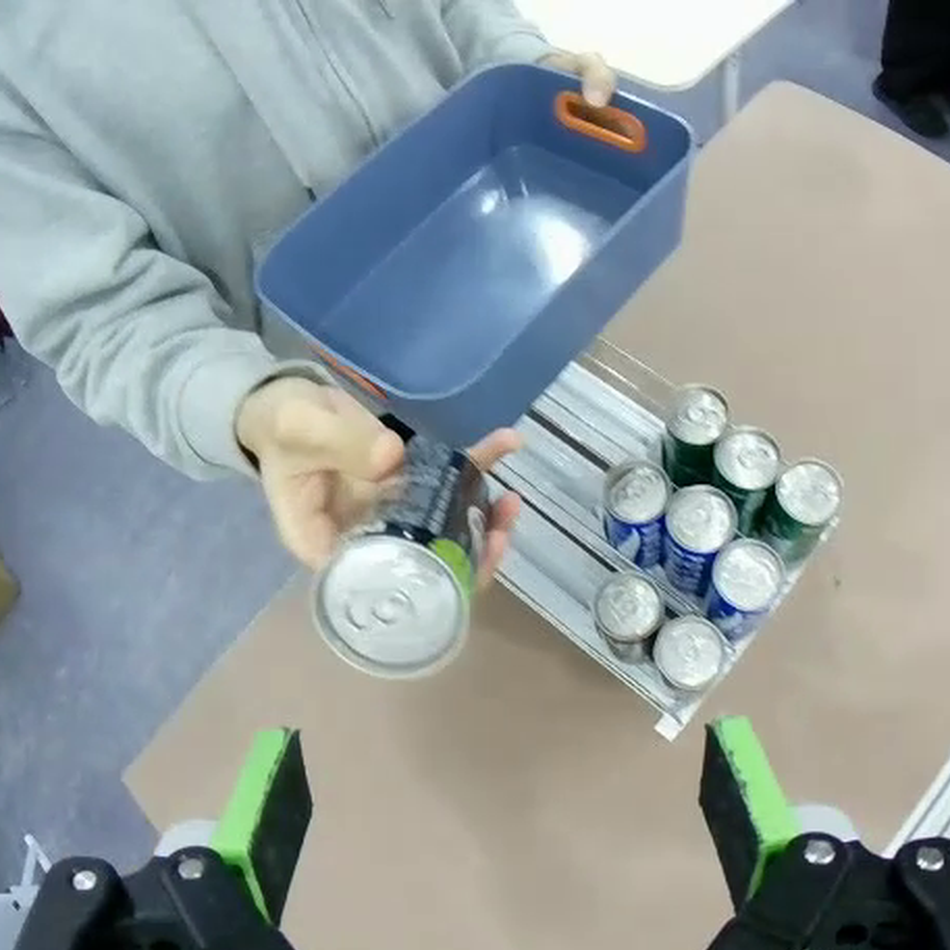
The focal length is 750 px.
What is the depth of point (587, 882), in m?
0.59
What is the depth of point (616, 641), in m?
0.54
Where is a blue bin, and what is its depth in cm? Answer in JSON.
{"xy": [468, 260], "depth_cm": 55.1}
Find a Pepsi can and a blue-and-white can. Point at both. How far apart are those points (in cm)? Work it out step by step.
Pepsi can: at (749, 570), depth ≈ 51.4 cm
Blue-and-white can: at (635, 483), depth ≈ 55.5 cm
Gap across the image ≈ 9.9 cm
Depth gap = 55.5 - 51.4 = 4.1 cm
Total distance = sqrt(gap across the image^2 + depth gap^2) = sqrt(9.9^2 + 4.1^2) = 10.7 cm
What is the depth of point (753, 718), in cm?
61.0
